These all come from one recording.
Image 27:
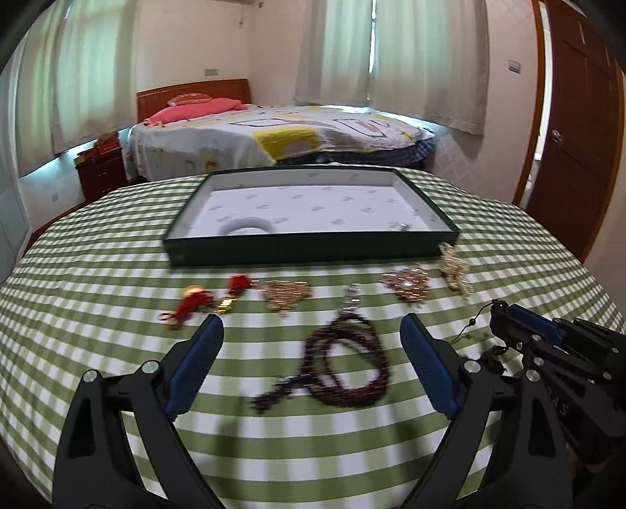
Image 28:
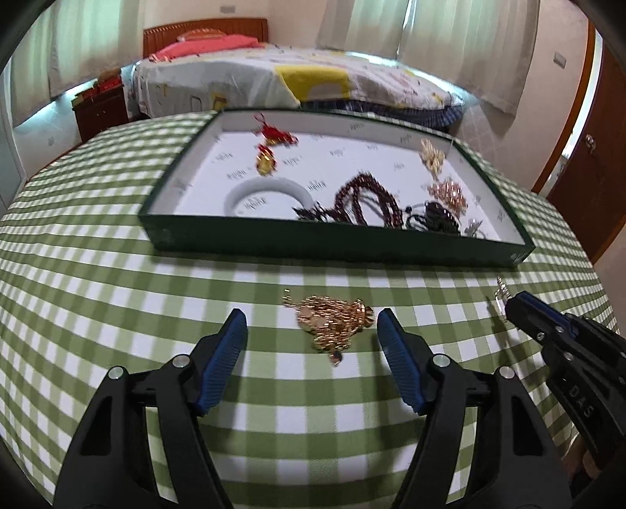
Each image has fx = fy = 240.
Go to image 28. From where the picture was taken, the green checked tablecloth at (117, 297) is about 0.121 metres away.
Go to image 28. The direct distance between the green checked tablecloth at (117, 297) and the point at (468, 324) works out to 0.245 metres.
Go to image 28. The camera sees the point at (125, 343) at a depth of 0.104 metres.
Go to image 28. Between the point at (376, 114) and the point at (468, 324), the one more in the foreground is the point at (468, 324).
